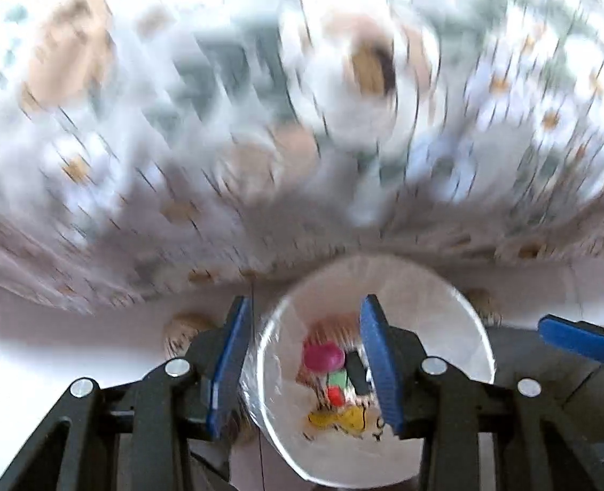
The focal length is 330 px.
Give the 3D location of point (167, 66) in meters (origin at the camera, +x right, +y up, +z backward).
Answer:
(-0.064, 0.084, -0.129)

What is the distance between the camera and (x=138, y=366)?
552 millimetres

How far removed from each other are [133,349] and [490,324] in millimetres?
692

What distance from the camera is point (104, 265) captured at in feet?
0.73

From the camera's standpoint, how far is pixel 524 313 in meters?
0.59

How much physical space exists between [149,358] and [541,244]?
0.66m

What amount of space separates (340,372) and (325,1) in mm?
532

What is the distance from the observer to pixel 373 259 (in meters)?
0.34

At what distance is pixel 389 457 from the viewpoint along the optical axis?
1.024ft

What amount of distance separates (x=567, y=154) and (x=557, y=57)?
0.07 meters

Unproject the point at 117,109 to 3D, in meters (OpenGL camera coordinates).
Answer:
(-0.091, 0.065, -0.133)

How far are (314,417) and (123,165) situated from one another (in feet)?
1.38

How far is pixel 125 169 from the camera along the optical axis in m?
0.15

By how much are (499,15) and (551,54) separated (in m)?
0.04

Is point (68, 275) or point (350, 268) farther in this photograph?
point (350, 268)

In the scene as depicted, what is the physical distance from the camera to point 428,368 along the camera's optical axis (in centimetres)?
7.7

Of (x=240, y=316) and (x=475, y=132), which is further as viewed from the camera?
(x=475, y=132)

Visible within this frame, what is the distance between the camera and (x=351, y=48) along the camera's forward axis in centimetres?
13.4

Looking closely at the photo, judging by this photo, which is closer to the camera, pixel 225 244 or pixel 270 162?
pixel 270 162

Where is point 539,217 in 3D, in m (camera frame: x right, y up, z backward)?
(0.186, 0.019, -0.207)

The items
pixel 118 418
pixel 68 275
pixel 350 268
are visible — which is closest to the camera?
pixel 118 418

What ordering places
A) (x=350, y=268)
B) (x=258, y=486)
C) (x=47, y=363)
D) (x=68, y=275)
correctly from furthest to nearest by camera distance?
(x=47, y=363) > (x=258, y=486) > (x=350, y=268) > (x=68, y=275)

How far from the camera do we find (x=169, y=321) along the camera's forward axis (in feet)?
1.88
